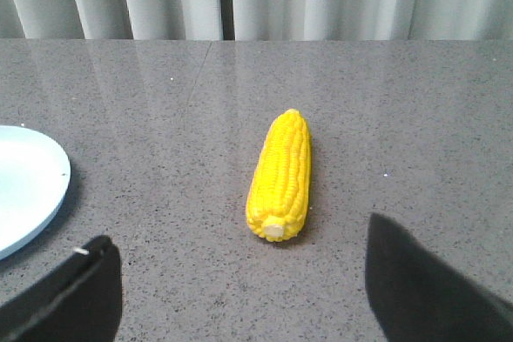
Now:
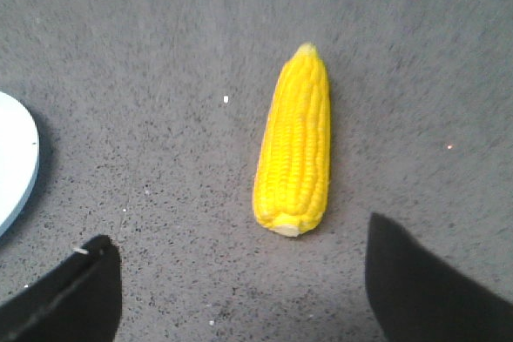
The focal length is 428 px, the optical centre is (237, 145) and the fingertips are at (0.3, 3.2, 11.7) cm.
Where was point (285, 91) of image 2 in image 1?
[273, 135]
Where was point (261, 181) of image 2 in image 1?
[253, 192]
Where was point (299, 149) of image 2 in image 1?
[285, 168]
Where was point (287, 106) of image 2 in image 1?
[275, 143]
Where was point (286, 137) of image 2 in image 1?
[274, 161]
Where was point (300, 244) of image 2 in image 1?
[286, 252]
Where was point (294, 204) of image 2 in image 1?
[279, 204]
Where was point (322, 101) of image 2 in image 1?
[303, 141]
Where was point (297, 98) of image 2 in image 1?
[283, 137]
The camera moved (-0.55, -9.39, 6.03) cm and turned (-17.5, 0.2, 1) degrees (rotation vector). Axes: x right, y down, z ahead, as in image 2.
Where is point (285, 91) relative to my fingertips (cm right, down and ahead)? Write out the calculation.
Match in image 1: (273, 135)
Lens distortion: small
Without the rotation = (273, 135) rotated by (17.5, -0.2, -1) degrees = (272, -2)
Shift in y = -2 - 91 = -93 px
Pixels from centre = -2 - 145 = -147 px
Depth = (focal length * move down - pixels from centre * move ahead) / shift = (428 * (-9.39) - (-147) * 6.03) / (-93) = (-4018.92 - (-886.41)) / (-93) = -3132.51 / (-93) = 33.7 cm
Right of the camera = (x - centre x) * depth / focal length = (285 - 237) * 33.7 / 428 = 3.8 cm
Down from the camera = (y - centre y) * depth / focal length = (91 - 145) * 33.7 / 428 = -4.3 cm
Offset = (right, down, depth) - fingertips = (3.8, -4.3, 33.7) - (0.3, 3.2, 11.7) = (3.5, -7.5, 22.0) cm
Between the fingers? no
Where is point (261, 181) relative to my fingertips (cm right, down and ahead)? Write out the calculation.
Match in image 1: (253, 192)
Lens distortion: small
Without the rotation = (253, 192) rotated by (17.5, -0.2, -1) degrees = (251, 60)
Shift in y = 60 - 181 = -121 px
Pixels from centre = 60 - 145 = -85 px
Depth = (focal length * move down - pixels from centre * move ahead) / shift = (428 * (-9.39) - (-85) * 6.03) / (-121) = (-4018.92 - (-512.55)) / (-121) = -3506.37 / (-121) = 29.0 cm
Right of the camera = (x - centre x) * depth / focal length = (261 - 237) * 29.0 / 428 = 1.6 cm
Down from the camera = (y - centre y) * depth / focal length = (181 - 145) * 29.0 / 428 = 2.4 cm
Offset = (right, down, depth) - fingertips = (1.6, 2.4, 29.0) - (0.3, 3.2, 11.7) = (1.3, -0.8, 17.3) cm
Between the fingers? no
